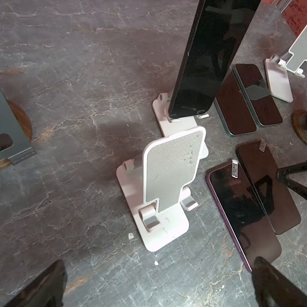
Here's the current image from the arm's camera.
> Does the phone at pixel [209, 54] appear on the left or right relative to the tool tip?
right
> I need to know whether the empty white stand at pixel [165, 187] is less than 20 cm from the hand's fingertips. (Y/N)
Y.
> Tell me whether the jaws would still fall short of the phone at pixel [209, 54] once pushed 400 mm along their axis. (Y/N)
N.
